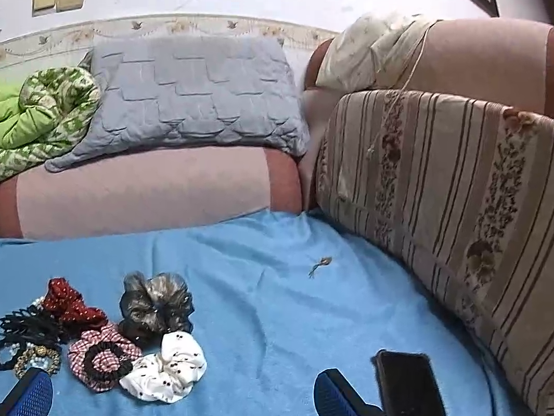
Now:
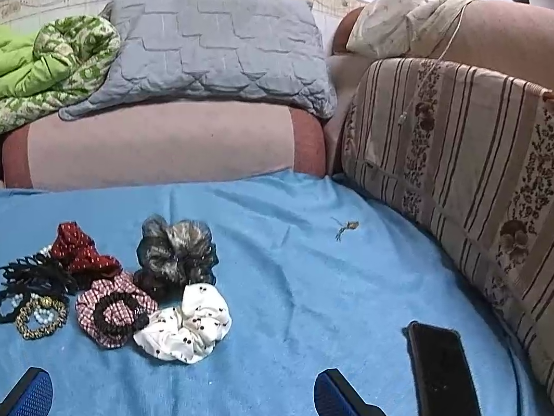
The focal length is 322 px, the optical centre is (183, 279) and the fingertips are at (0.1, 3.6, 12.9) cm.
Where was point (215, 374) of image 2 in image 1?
[193, 411]
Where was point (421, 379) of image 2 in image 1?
[388, 404]
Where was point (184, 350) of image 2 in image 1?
[164, 391]
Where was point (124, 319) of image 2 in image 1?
[110, 366]
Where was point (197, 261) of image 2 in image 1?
[175, 310]
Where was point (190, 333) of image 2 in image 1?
[169, 377]
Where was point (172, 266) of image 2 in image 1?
[152, 317]
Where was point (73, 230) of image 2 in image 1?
[62, 285]
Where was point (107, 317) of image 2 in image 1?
[96, 365]
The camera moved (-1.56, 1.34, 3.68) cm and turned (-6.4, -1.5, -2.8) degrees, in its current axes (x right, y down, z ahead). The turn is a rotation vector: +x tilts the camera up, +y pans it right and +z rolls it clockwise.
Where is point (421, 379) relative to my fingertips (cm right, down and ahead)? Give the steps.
Match in image 1: (388, 404)
Lens distortion: too large to triangulate
Depth ≈ 23.7 cm
Right of the camera ≈ 23.0 cm
Down from the camera ≈ 9.6 cm
Offset = (right, down, depth) − fingertips = (23.0, 9.6, 23.7) − (0.1, 3.6, 12.9) = (22.9, 6.0, 10.8) cm
Between the fingers? no
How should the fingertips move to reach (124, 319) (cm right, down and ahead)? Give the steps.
Match in image 1: (110, 366)
Lens distortion: small
Without the rotation = (110, 366) rotated by (6.4, 1.5, 2.8) degrees = (117, 325)
Parallax in x = 117 − 124 = -7 px, too small to triangulate
Depth ≈ 30.0 cm
Right of the camera = (x − centre x) × depth / focal length = (124 − 183) × 30.0 / 322 = -5.5 cm
Down from the camera = (y − centre y) × depth / focal length = (319 − 279) × 30.0 / 322 = 3.7 cm
Offset = (right, down, depth) − fingertips = (-5.5, 3.7, 30.0) − (0.1, 3.6, 12.9) = (-5.6, 0.1, 17.1) cm
Between the fingers? no
